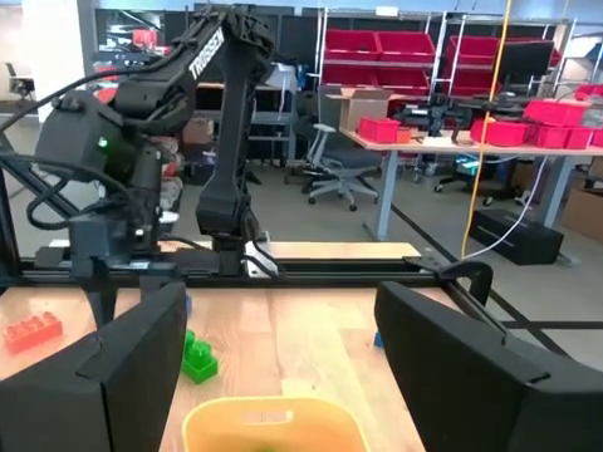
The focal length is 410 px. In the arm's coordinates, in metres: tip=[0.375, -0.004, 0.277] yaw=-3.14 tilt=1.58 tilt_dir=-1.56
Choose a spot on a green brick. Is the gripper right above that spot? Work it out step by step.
Green brick: at (199, 358)
Where the gripper would land: below the picture
Gap right in the picture ≈ -0.059 m
Gap up in the picture ≈ 0.289 m
Picture right, in the arm's axes = (cos(yaw), sin(yaw)) = (cos(-3.14), sin(-3.14)) = (-1.000, -0.002)
Picture up, in the arm's axes = (-sin(yaw), cos(yaw)) = (0.002, -1.000)
Move = gap right * picture right + gap up * picture up = -0.059 * (-1.000, -0.002) + 0.289 * (0.002, -1.000) = (0.060, -0.289) m
New position = tip + move = (0.375, -0.004) + (0.060, -0.289) = (0.435, -0.293) m
Distance to move = sqrt(0.060^2 + (-0.289)^2) = 0.295 m
Lined up (within 0.02 m)? 0.295 >= 0.02, so no
